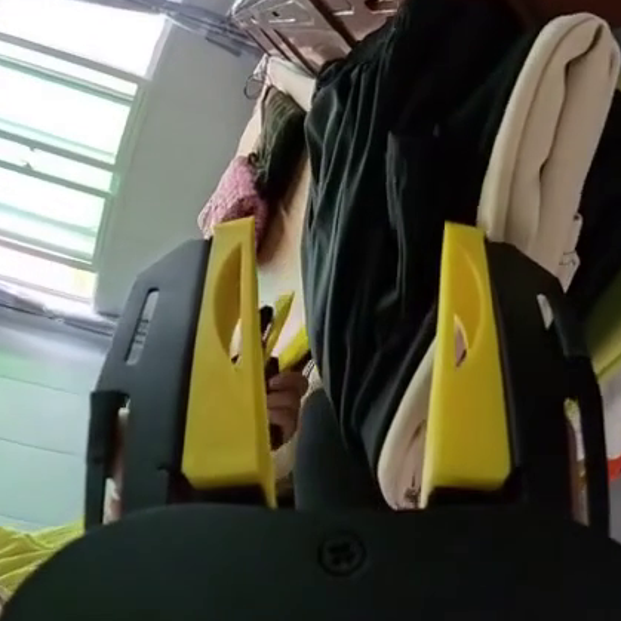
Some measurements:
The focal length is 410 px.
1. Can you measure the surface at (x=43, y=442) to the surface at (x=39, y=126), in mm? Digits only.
2540
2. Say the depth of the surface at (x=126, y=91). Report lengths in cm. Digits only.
289.7
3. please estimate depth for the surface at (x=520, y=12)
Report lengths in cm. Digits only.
18.1
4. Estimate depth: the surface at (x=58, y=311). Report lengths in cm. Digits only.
361.9
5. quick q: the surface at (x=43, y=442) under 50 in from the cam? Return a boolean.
false
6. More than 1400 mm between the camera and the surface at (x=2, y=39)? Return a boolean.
true
